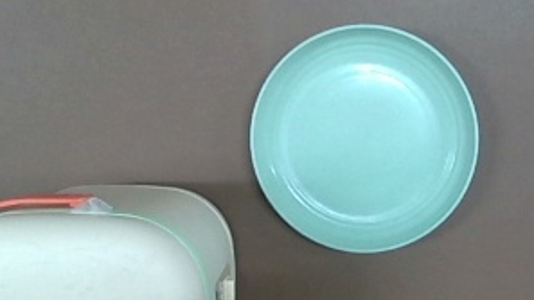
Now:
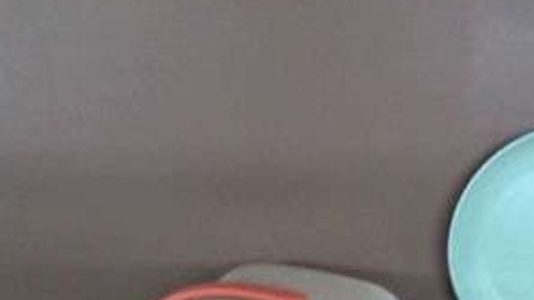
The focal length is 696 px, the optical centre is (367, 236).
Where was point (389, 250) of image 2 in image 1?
[202, 161]
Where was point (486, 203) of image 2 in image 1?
[281, 108]
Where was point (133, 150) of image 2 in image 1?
out of view
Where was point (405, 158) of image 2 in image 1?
[205, 74]
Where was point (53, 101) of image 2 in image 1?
out of view
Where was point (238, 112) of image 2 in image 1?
[44, 44]
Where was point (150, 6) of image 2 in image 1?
out of view
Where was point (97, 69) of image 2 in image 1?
out of view
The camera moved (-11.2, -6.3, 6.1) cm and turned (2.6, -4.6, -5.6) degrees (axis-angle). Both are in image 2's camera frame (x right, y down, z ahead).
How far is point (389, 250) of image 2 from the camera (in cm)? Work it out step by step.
Match in image 1: (202, 161)
Lens distortion: small
Without the rotation = (202, 161) rotated by (-2.6, 4.6, 5.6) degrees = (267, 181)
Shift in x = 267 - 389 = -122 px
Pixels from centre = 267 - 367 = -100 px
Depth = (focal length * move right - pixels from centre * move ahead) / shift = (696 * (-11.2) - (-100) * 6.1) / (-122) = (-7795.2 - (-610)) / (-122) = -7185.2 / (-122) = 58.9 cm
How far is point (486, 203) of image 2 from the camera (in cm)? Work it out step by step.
Match in image 1: (281, 108)
Lens distortion: small
Without the rotation = (281, 108) rotated by (-2.6, 4.6, 5.6) degrees = (349, 136)
Shift in x = 349 - 486 = -137 px
Pixels from centre = 349 - 367 = -18 px
Depth = (focal length * move right - pixels from centre * move ahead) / shift = (696 * (-11.2) - (-18) * 6.1) / (-137) = (-7795.2 - (-109.8)) / (-137) = -7685.4 / (-137) = 56.1 cm
